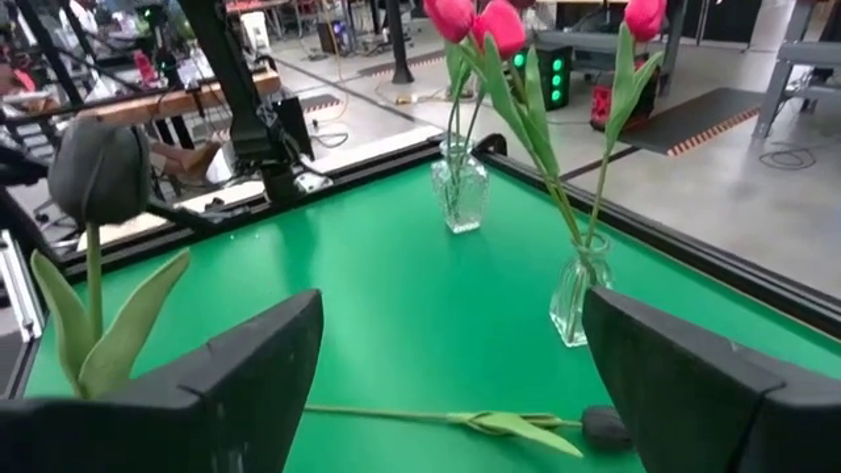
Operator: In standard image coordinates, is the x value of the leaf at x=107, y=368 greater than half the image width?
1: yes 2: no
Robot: 2
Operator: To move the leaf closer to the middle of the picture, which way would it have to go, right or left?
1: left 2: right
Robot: 2
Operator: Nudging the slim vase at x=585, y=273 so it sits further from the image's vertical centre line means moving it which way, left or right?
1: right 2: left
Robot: 1
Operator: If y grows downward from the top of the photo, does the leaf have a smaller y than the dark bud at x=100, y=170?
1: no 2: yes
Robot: 1
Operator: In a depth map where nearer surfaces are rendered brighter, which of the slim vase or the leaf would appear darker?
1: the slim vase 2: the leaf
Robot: 1
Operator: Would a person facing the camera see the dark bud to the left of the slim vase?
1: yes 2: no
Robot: 2
